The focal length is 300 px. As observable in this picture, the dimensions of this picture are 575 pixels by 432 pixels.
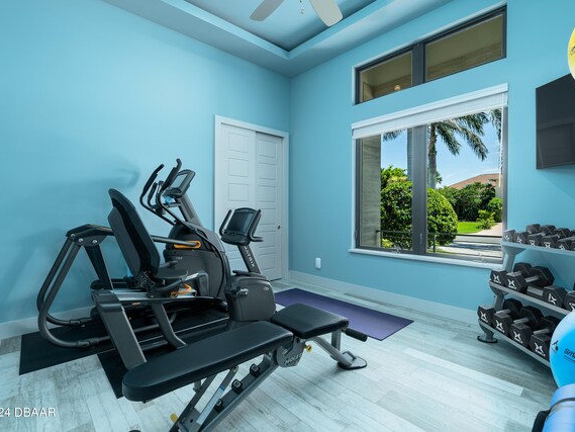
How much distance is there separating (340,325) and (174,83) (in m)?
3.42

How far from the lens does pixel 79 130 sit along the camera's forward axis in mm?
3085

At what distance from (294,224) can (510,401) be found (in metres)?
3.48

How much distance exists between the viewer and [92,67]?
10.3 ft

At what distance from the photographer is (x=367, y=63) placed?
12.8 ft

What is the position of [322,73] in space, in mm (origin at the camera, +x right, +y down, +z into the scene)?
(534, -2123, 4419)

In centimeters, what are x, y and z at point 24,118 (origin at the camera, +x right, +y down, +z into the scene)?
(-241, -89, 282)

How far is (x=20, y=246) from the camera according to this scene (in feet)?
9.19

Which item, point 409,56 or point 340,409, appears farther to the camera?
point 409,56

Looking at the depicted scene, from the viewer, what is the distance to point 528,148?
99.2 inches

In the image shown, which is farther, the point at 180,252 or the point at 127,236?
the point at 180,252

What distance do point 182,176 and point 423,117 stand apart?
8.90 feet

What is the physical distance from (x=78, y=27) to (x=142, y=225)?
266 cm

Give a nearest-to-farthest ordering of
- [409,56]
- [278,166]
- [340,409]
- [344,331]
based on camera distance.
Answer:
1. [340,409]
2. [344,331]
3. [409,56]
4. [278,166]

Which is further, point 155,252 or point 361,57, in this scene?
point 361,57

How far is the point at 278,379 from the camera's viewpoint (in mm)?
1984

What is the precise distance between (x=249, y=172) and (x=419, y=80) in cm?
251

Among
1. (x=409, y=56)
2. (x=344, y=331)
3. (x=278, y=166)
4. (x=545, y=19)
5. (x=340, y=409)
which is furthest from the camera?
(x=278, y=166)

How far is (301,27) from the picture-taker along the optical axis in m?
3.81

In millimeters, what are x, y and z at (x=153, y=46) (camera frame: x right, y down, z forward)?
(-1569, -1989, 3542)

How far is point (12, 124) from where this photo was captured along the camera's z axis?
2.77m

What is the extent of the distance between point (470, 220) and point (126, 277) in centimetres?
361

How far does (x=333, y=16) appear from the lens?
8.22ft
